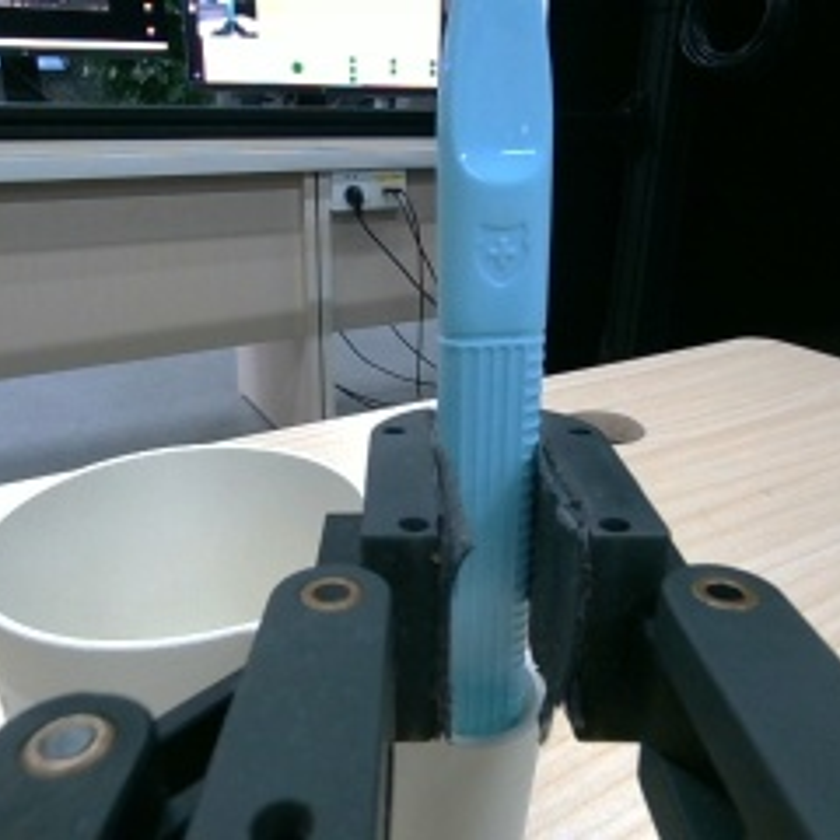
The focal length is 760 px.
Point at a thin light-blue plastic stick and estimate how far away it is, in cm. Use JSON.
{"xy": [495, 162], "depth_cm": 8.1}
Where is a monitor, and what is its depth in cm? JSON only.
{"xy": [274, 43], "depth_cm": 168.6}
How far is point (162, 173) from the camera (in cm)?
137.6
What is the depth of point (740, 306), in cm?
129.5
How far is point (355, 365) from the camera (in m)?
1.995
